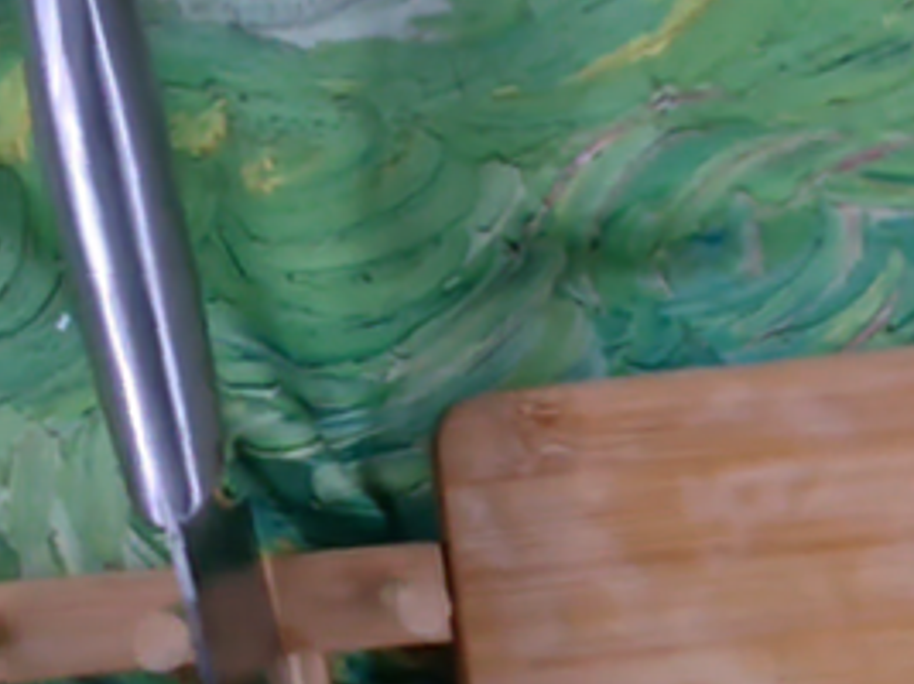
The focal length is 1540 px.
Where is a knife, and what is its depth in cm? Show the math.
Position in the image: (94, 87)
Edge pixels: (82, 333), (199, 306)
Span in pixels = √((199 - 82)² + (333 - 306)²) = 120 px
Physical span ≈ 2.1 cm
Depth = focal length · physical span / span in pixels = 1540 · 2.1 / 120 = 26.9 cm
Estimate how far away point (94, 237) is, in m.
0.263
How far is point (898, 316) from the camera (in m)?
0.355
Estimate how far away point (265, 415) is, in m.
0.345
